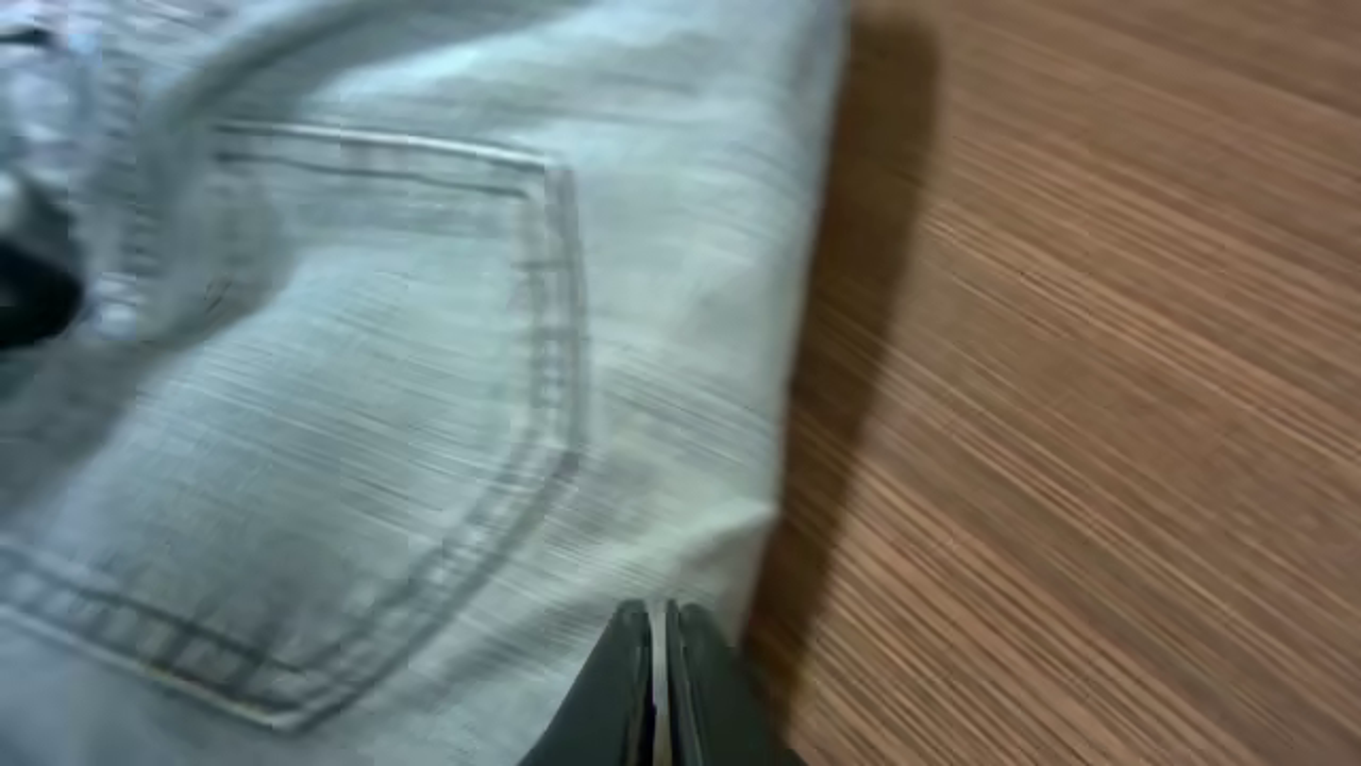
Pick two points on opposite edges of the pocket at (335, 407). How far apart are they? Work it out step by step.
Actual size ≈ 15.5 cm
Opposite edges: (178, 690), (482, 145)
Apparent size = √((482 - 178)² + (690 - 145)²) = 624 px
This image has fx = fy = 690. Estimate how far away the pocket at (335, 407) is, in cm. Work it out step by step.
Distance from the camera = focal length · actual size / apparent size = 690 · 15.5 / 624 = 17.1 cm
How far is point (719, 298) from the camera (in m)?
0.166
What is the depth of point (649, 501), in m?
0.145
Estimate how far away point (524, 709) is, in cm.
13.5
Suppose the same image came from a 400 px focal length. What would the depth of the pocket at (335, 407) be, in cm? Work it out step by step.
Distance from the camera = focal length · actual size / apparent size = 400 · 15.5 / 624 = 9.9 cm
